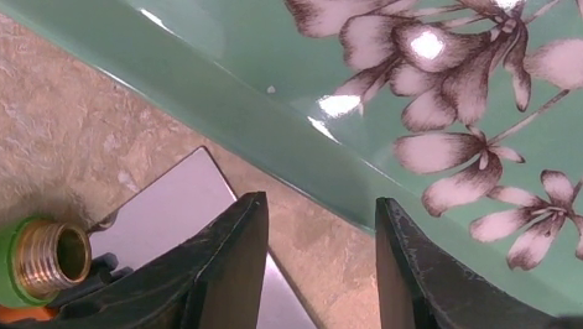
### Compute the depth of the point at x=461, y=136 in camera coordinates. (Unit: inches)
Around 6.2in.

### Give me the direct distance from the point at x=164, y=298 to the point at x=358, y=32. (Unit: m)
Around 0.088m.

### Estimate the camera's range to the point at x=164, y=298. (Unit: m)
Around 0.081m.

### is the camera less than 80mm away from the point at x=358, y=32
No.

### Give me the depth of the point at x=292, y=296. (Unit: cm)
Around 20.1cm.

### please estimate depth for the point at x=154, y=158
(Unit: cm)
Around 16.8cm.

